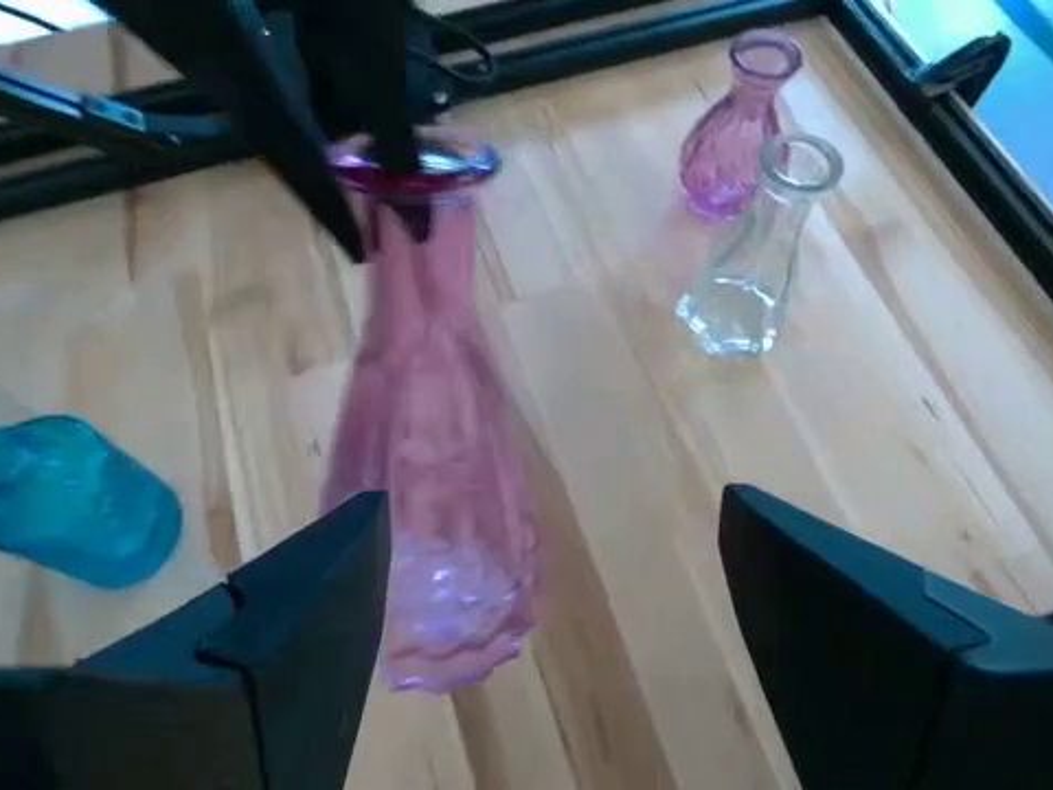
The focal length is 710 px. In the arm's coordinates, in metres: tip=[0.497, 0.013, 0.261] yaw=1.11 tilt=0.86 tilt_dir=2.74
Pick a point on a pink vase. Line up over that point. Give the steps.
Pink vase: at (424, 448)
Going straight down, the gripper lands at: (549, 696)
Gap right in the image: about -0.029 m
Gap up in the image: about 0.034 m
Image right, in the arm's axes = (cos(yaw), sin(yaw)) = (cos(1.11), sin(1.11)) = (0.445, 0.896)
Image up, in the arm's axes = (-sin(yaw), cos(yaw)) = (-0.896, 0.445)
Move = gap right * image right + gap up * image up = -0.029 * (0.445, 0.896) + 0.034 * (-0.896, 0.445) = (-0.043, -0.011) m
New position = tip + move = (0.497, 0.013) + (-0.043, -0.011) = (0.454, 0.002) m
Length of the move = sqrt((-0.043)^2 + (-0.011)^2) = 0.044 m
Lined up already (within 0.02 m)? 0.044 >= 0.02, so no
